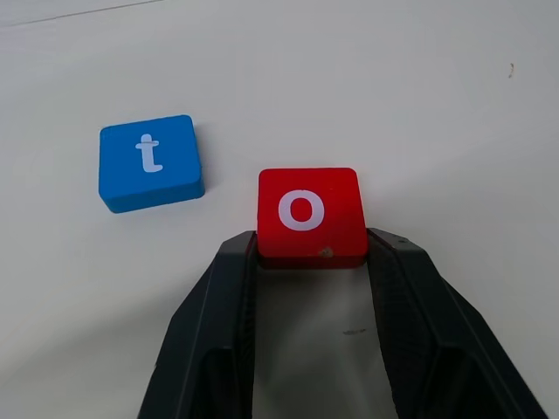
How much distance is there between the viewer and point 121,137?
0.116 metres

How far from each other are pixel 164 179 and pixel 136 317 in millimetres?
43

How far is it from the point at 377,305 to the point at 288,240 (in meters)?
0.027

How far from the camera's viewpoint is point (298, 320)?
10.1 cm

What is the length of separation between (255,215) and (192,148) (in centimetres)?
3.1

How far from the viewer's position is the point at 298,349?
0.315 ft

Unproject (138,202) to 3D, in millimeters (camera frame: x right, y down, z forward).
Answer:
(-45, -2, 113)

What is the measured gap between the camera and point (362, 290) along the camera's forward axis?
10.6cm

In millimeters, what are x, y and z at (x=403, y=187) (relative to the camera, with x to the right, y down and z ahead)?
(47, -8, 126)

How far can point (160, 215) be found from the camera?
4.61 inches

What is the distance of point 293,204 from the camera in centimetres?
9.7

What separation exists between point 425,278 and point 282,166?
0.234 feet

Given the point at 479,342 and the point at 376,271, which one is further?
the point at 376,271

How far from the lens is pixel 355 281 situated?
0.353 ft

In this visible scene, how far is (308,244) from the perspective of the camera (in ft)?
0.301

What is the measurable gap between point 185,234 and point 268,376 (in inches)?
2.02

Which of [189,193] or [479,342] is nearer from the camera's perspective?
[479,342]

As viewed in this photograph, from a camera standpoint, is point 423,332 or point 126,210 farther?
point 126,210

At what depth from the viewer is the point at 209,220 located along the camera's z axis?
11.7 centimetres

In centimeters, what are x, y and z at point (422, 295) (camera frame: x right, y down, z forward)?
(2.8, 1.7, 6.6)

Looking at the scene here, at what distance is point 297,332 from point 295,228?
0.031 meters
